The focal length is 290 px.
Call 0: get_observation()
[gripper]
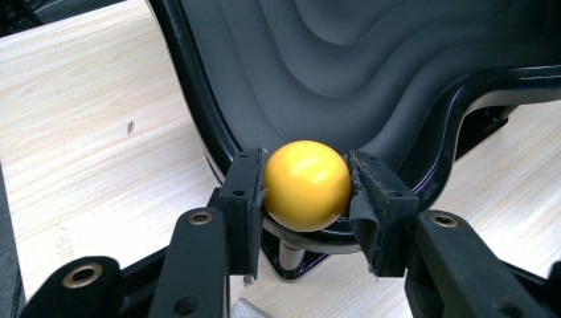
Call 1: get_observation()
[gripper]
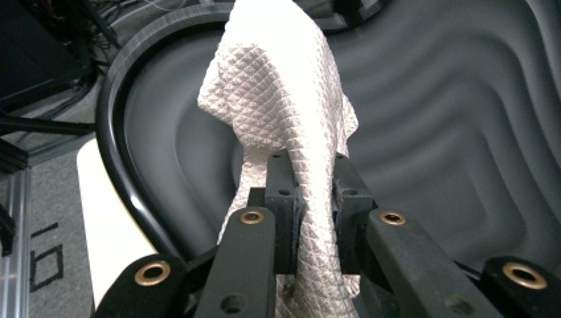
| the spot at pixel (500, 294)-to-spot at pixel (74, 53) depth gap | 121.1 cm |
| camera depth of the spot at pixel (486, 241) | 29.4 cm |
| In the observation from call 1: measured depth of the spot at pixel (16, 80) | 117.2 cm |
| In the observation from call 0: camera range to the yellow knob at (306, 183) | 9.1 cm |
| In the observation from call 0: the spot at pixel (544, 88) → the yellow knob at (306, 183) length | 16.2 cm |
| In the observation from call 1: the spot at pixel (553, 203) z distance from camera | 30.4 cm |
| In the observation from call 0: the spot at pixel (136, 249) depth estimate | 21.8 cm |
